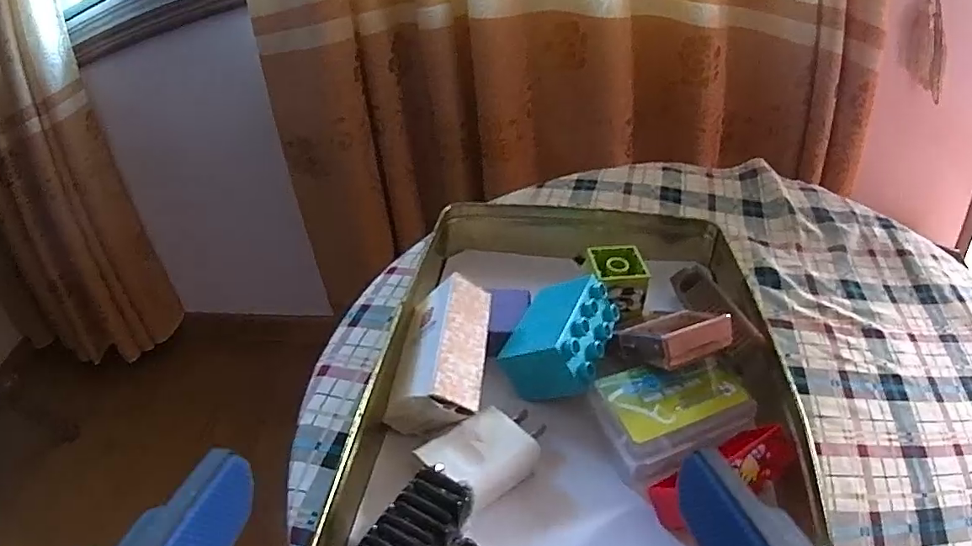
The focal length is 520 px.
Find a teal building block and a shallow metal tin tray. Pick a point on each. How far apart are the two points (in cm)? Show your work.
Teal building block: at (563, 332), depth ≈ 24.2 cm
Shallow metal tin tray: at (470, 226), depth ≈ 36.0 cm
Difference in the image plane ≈ 8.1 cm
Depth difference = 36.0 − 24.2 = 11.8 cm
Total distance = √(difference in the image plane² + depth difference²) = √(8.1² + 11.8²) = 14.3 cm
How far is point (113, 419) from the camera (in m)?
1.059
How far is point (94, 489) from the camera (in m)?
0.909
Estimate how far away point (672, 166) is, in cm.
47.9
